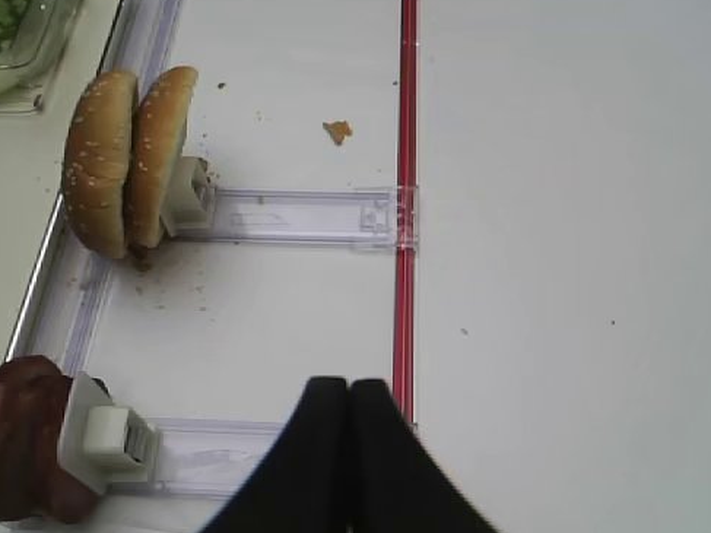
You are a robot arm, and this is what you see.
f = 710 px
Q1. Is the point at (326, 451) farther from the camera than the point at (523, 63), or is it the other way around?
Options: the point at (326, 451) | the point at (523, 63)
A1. the point at (523, 63)

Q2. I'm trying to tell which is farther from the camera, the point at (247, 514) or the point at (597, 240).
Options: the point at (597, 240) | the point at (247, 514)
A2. the point at (597, 240)

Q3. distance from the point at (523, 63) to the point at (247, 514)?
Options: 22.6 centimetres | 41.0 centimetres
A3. 41.0 centimetres

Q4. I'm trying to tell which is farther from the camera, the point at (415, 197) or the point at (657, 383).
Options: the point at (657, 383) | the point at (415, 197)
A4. the point at (415, 197)

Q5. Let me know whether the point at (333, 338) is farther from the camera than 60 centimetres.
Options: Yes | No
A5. No

